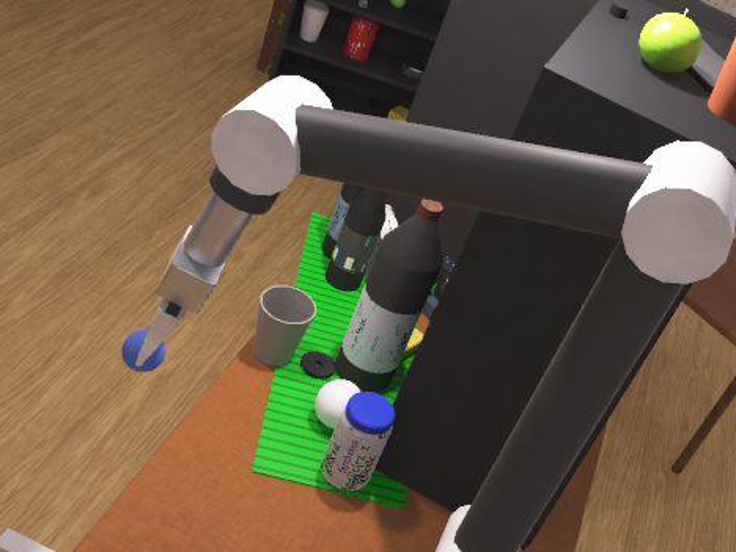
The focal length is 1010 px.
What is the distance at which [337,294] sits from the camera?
1620mm

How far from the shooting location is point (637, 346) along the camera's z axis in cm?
81.9

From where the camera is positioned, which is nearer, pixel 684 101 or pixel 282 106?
pixel 282 106

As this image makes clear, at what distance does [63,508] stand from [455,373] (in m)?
1.155

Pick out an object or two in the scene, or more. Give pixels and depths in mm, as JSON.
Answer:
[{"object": "gear", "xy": [315, 360], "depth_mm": 1478}, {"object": "ball", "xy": [334, 400], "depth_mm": 1357}, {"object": "bottle", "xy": [392, 301], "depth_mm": 1365}, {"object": "jar", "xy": [357, 441], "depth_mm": 1258}]

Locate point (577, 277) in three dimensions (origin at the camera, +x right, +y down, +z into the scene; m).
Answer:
(0.231, 0.002, 1.096)

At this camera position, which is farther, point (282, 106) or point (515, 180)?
point (282, 106)

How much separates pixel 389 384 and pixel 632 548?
1.222 metres

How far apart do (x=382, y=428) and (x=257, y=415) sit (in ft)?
0.689

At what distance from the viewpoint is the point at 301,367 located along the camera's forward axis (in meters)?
1.468

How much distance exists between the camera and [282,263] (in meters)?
2.873

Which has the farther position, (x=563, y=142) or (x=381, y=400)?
(x=381, y=400)

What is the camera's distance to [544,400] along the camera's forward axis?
2.886ft

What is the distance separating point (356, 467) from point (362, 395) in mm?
92

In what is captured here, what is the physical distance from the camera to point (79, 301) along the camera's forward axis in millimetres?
2533

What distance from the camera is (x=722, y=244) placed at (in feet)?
2.367

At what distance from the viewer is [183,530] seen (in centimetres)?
121.2

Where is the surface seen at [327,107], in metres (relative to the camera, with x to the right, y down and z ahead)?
(-0.037, -0.155, 0.934)
